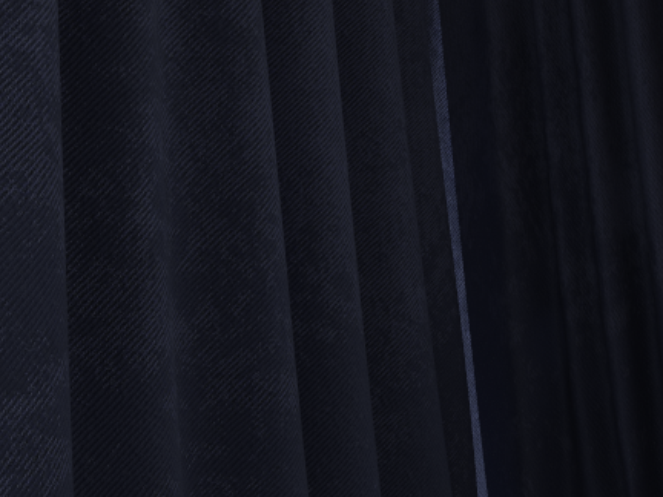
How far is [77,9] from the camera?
1.22 meters

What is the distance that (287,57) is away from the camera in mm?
1494

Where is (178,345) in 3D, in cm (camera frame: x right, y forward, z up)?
(-14, 133, -9)

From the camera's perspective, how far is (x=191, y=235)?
1.34m

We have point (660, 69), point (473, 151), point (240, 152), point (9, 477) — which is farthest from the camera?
point (473, 151)

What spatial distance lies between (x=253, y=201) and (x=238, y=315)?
0.11 m

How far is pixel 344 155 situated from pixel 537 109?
542 millimetres

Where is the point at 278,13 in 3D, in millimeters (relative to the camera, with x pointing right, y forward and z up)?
(-59, 1493, 260)

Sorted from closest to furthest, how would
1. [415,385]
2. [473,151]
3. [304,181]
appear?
1. [304,181]
2. [415,385]
3. [473,151]

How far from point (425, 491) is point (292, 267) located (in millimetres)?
386

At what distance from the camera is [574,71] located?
74.8 inches

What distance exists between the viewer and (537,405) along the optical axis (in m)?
1.94

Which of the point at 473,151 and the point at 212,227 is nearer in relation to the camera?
the point at 212,227

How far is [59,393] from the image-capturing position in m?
1.08

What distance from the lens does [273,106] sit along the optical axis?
59.0 inches

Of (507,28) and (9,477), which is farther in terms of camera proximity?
(507,28)

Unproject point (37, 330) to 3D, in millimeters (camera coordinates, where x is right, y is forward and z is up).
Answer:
(-221, 1068, -61)

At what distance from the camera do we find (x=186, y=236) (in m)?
1.34

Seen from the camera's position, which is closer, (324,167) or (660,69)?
(324,167)

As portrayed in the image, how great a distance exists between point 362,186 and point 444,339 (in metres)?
0.31

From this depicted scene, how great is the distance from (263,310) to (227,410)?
0.33 ft

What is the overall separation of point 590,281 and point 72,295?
914 millimetres

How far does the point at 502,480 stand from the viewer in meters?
1.98
